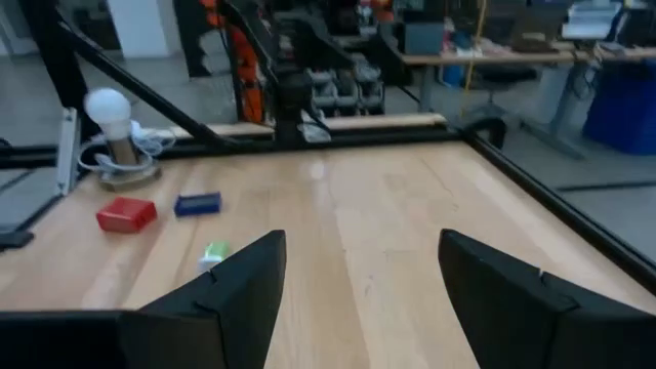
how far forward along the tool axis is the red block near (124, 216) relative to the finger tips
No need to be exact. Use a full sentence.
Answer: The fingertips would come level with the red block near (124, 216) after a forward move of 11 inches.
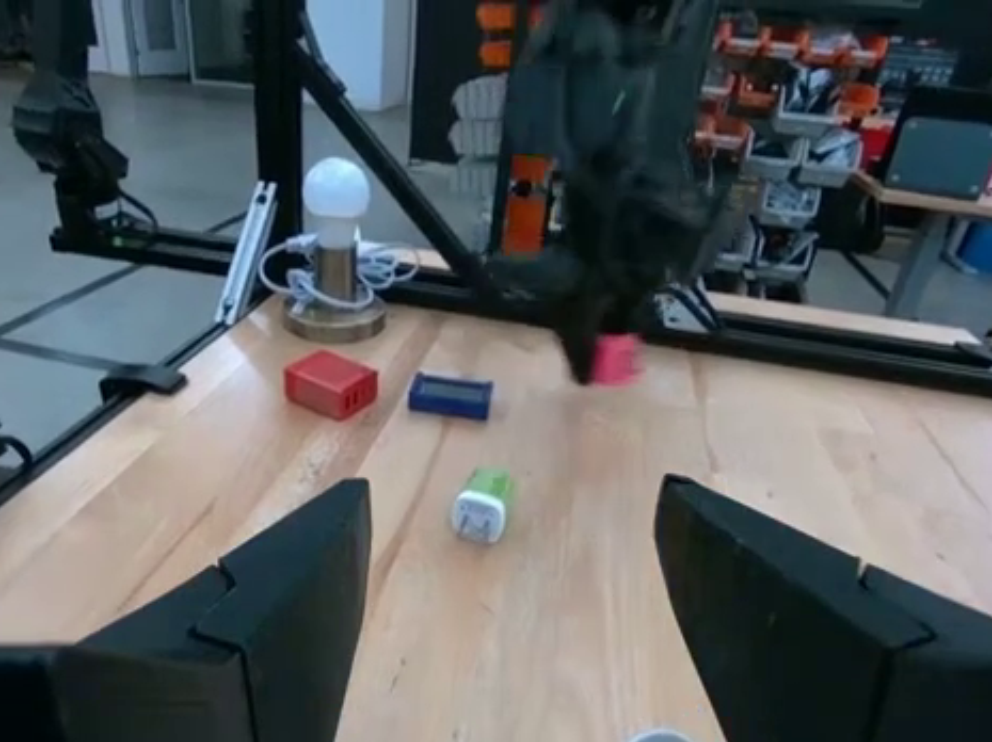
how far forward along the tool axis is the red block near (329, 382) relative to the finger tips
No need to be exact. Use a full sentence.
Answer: The fingertips would come level with the red block near (329, 382) after a forward move of 15 inches.
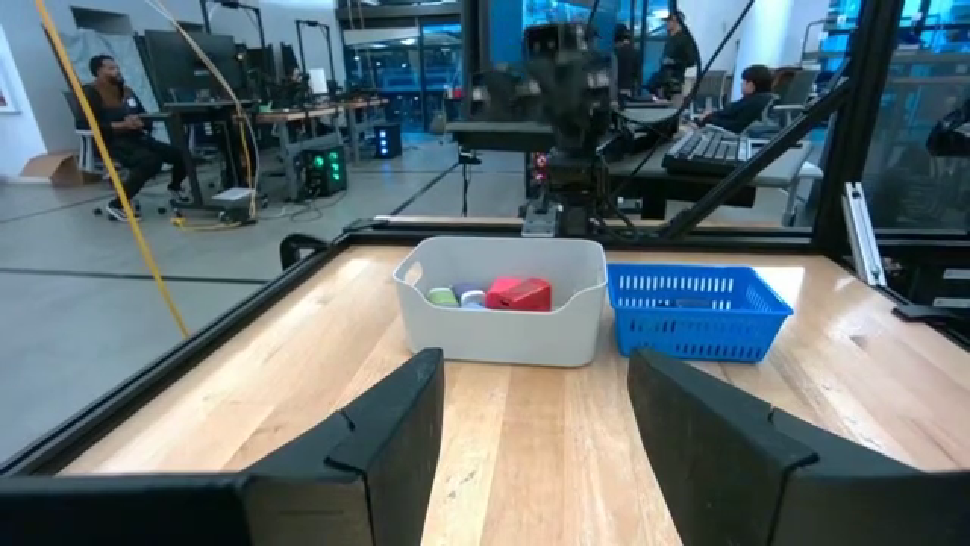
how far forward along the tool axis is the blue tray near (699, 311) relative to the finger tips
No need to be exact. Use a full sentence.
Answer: The fingertips would come level with the blue tray near (699, 311) after a forward move of 11 inches.
